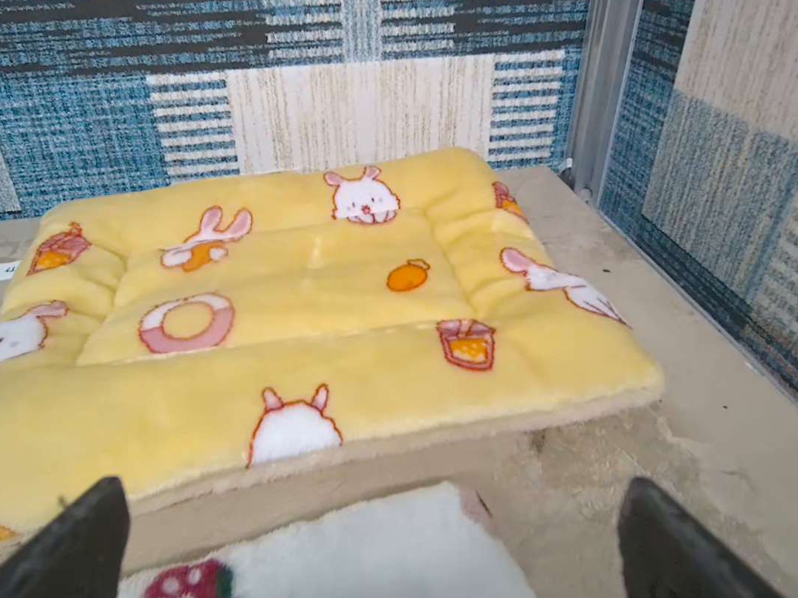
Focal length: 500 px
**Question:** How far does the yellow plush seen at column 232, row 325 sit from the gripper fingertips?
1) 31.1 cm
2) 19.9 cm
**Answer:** 2

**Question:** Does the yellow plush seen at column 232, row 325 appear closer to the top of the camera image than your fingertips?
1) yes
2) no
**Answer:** 1

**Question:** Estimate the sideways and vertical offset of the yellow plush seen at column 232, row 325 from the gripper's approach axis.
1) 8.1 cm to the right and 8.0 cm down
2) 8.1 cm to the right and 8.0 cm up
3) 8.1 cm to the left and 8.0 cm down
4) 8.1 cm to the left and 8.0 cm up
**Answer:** 3

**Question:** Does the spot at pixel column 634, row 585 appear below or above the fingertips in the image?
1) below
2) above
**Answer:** 1

